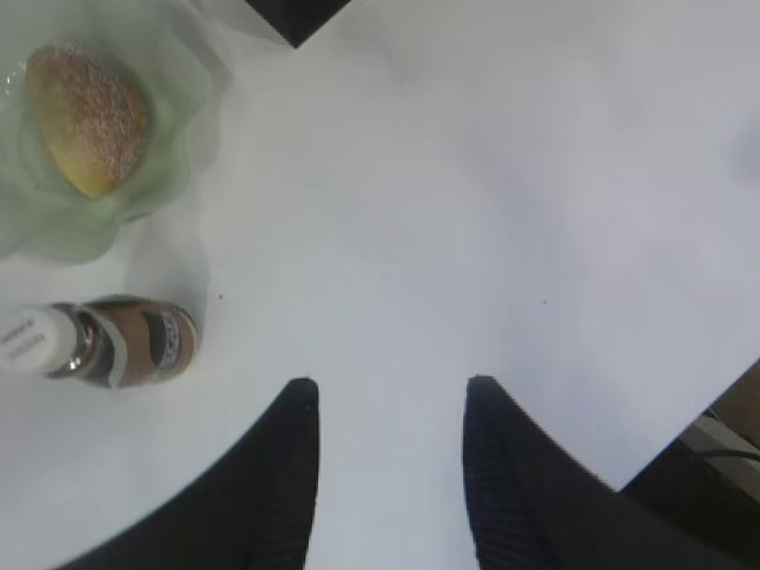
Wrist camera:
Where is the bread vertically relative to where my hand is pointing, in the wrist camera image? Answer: About 3.0 centimetres up.
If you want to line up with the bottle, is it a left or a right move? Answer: Hmm, left.
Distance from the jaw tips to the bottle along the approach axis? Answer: Looks like 17.5 centimetres.
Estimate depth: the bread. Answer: 38.2 centimetres from the camera.
